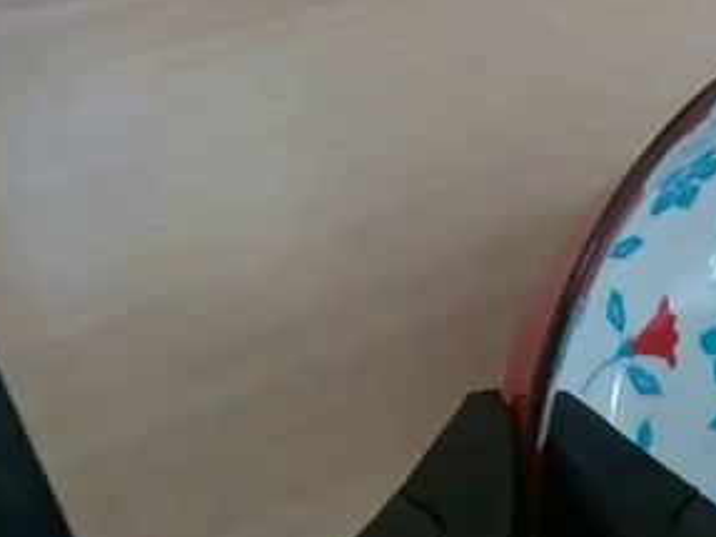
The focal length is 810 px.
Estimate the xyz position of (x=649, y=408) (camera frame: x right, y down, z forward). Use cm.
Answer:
(5.0, 2.4, 13.2)

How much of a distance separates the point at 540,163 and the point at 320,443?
2.62 inches

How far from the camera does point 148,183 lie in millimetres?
138

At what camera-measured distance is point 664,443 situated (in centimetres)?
13.3

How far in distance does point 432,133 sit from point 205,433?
0.218 ft

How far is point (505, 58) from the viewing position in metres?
0.15

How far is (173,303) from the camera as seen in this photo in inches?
5.47

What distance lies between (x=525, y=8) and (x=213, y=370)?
0.291 feet

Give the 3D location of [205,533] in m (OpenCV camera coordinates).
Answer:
(-0.025, 0.045, 0.140)

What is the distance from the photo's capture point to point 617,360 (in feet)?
0.42

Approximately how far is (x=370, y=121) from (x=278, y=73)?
1.8 centimetres

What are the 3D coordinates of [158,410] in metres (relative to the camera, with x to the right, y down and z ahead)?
(-0.033, 0.024, 0.138)

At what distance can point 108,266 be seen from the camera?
0.14 meters

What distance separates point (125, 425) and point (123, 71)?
58 mm

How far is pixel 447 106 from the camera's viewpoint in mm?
150

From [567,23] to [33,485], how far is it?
0.12 meters

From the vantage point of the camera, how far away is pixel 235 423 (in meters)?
0.14

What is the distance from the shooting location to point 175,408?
5.47 inches
